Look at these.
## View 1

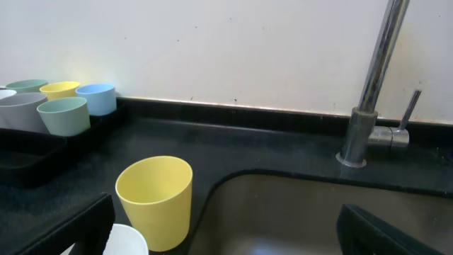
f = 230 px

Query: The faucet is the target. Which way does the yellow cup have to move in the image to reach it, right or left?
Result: right
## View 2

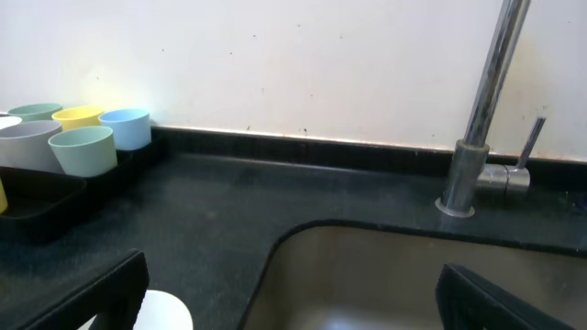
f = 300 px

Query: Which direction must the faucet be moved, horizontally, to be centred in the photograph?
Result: left
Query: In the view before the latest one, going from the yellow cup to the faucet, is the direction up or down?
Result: up
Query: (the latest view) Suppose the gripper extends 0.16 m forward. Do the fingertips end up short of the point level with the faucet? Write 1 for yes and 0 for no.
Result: 1
